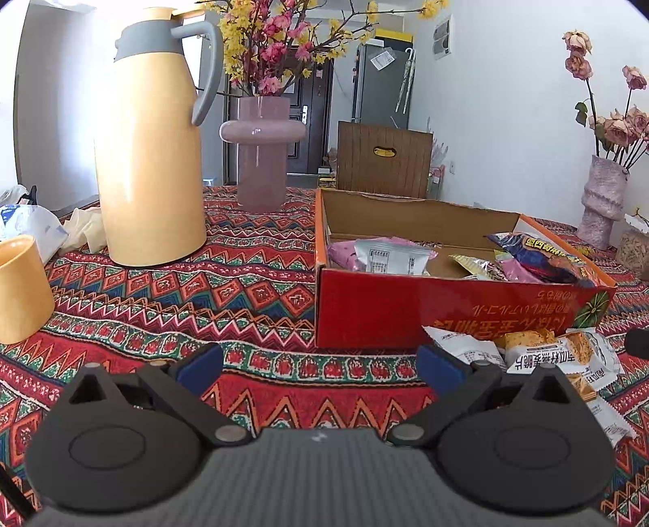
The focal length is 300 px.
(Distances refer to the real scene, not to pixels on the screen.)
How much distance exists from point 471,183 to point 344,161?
2.900 ft

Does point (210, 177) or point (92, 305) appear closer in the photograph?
point (92, 305)

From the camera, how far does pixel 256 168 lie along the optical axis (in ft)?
1.559

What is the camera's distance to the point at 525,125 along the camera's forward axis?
1.006m

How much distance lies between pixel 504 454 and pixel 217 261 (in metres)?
0.331

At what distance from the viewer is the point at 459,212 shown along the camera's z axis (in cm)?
39.6

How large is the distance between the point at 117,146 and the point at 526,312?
41.9 cm

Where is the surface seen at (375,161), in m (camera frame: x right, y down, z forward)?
(0.219, -0.437, 1.154)

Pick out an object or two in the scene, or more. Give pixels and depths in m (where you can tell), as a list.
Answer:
- yellow cup (20, 290)
- patterned tablecloth (183, 300): 0.260 m
- pink vase (263, 154): 0.464 m
- yellow thermos jug (152, 162): 0.267 m

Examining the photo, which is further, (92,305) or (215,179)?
(215,179)

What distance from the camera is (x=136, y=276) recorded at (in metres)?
0.292

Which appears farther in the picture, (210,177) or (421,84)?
(210,177)

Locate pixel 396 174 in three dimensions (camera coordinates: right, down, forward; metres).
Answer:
(0.311, -0.388, 1.168)

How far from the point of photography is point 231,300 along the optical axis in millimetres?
266

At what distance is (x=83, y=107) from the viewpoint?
1.919 meters

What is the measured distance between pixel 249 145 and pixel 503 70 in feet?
4.785

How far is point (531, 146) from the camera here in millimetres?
987

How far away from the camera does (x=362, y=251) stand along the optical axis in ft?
0.739
